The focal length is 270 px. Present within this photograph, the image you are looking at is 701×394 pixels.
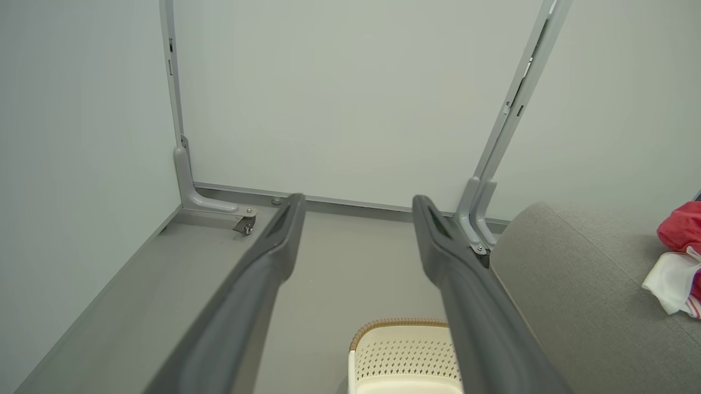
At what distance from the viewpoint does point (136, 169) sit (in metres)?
0.55

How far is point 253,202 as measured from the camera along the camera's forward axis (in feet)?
3.12

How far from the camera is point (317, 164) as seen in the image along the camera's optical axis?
87.2 cm

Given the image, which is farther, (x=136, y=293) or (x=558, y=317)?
(x=136, y=293)

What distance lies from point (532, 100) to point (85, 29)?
41.44 inches

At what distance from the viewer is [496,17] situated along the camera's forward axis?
701mm

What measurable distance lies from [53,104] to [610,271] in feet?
2.94

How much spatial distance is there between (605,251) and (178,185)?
38.51 inches

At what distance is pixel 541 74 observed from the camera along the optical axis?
775mm

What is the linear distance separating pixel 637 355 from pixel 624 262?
0.488 feet

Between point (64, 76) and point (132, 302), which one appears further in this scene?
point (132, 302)

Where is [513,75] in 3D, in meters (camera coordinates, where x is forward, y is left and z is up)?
(0.776, -0.480, 0.328)

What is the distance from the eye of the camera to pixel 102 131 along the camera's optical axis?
44.4 centimetres

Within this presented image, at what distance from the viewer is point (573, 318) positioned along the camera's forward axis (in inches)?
17.92

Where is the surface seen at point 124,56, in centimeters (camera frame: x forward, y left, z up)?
(46.9, 41.2, 23.9)

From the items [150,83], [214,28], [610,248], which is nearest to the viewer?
[610,248]

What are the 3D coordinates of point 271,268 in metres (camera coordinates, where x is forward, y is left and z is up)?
(0.078, 0.023, -0.024)

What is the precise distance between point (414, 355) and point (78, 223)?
0.64 metres

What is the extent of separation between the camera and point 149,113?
0.57m

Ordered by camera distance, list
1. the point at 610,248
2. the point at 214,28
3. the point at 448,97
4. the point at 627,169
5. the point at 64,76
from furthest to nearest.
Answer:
the point at 627,169
the point at 448,97
the point at 214,28
the point at 610,248
the point at 64,76

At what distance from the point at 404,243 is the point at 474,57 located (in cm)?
60.5

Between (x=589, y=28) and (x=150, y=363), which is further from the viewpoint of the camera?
(x=589, y=28)

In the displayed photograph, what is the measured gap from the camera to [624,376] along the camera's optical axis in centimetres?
35.9
